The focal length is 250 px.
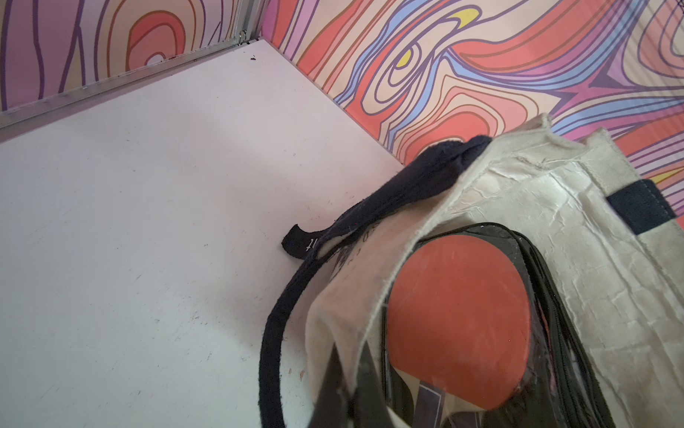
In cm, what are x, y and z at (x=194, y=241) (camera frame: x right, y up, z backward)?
(-14.1, -2.5, -24.0)

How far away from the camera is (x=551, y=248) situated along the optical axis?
24.2 cm

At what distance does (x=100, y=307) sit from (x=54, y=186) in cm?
10.2

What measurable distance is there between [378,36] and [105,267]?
48.0cm

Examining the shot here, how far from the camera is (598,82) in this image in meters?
0.38

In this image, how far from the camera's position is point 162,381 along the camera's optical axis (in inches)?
7.29

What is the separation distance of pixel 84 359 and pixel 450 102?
56.0cm

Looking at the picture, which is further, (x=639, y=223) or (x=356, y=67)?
(x=356, y=67)

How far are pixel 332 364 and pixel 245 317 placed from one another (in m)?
0.19

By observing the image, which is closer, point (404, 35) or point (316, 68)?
point (404, 35)

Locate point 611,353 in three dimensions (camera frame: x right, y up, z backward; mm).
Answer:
(236, -114, -214)

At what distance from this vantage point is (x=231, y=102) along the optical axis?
347 mm

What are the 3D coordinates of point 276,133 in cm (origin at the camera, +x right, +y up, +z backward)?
(-9.5, 11.1, -36.8)

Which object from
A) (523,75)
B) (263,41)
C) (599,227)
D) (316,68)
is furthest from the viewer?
(316,68)

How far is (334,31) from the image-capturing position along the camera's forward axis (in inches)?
17.93

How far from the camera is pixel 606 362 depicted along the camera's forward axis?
215 millimetres

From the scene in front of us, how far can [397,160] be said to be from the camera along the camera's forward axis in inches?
22.30

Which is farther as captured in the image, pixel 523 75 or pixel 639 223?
pixel 523 75

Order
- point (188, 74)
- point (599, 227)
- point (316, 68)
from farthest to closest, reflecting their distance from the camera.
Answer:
1. point (316, 68)
2. point (188, 74)
3. point (599, 227)

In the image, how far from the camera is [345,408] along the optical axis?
0.208 ft

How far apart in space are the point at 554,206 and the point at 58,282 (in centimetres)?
40.6

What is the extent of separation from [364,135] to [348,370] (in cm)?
47.5

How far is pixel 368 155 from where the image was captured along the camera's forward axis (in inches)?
18.69
